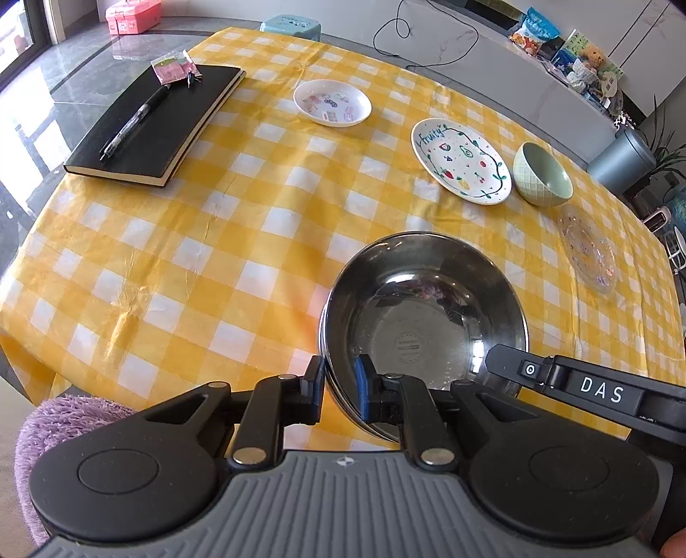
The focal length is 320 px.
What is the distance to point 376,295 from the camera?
18.9 centimetres

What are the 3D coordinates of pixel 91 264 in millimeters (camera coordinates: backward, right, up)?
(-223, -228, 21)

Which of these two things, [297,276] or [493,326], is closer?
[493,326]

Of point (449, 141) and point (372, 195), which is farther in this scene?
point (449, 141)

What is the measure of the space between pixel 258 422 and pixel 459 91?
1.575 meters

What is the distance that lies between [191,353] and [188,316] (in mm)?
30

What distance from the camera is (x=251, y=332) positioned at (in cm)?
23.9

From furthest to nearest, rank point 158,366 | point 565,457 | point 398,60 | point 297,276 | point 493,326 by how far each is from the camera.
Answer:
point 398,60
point 297,276
point 158,366
point 493,326
point 565,457

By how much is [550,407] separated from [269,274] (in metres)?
0.315

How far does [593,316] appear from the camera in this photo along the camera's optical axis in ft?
1.117

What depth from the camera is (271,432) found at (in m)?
0.069

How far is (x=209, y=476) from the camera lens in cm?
5.0

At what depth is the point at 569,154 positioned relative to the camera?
1.300 metres

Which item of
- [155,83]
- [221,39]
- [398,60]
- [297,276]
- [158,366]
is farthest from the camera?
[398,60]

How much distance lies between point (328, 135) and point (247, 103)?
0.113 m

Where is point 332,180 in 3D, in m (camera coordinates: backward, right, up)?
(-0.311, -0.012, 0.107)

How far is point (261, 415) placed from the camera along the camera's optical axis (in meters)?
0.076

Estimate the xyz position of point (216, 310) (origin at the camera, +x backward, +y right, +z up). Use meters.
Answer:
(-0.239, -0.101, -0.018)

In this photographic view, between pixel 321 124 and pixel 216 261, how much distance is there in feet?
0.678

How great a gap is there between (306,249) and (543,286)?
28.0 cm

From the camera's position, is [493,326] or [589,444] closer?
[589,444]

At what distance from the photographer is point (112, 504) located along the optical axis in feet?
0.118

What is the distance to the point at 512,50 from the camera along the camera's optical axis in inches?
39.60
